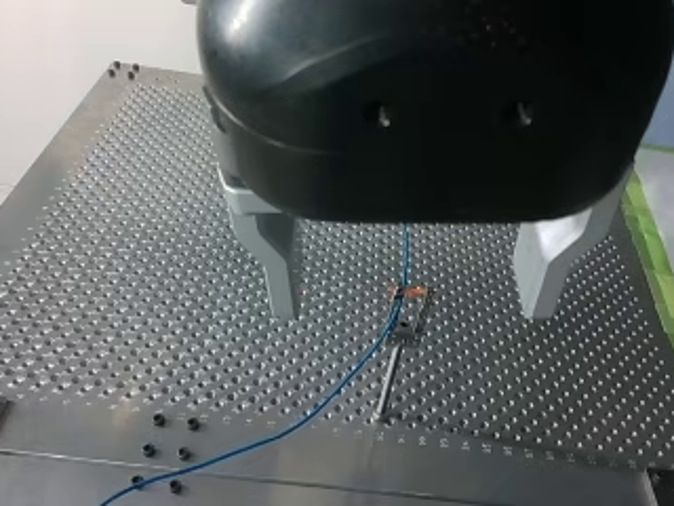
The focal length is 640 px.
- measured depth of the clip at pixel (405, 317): 51.3 cm
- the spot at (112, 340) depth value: 63.3 cm
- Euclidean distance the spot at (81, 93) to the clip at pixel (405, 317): 137.5 cm
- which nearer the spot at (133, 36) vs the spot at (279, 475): the spot at (279, 475)
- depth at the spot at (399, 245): 79.8 cm
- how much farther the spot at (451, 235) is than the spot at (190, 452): 27.7 cm
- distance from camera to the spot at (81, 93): 162.2 cm
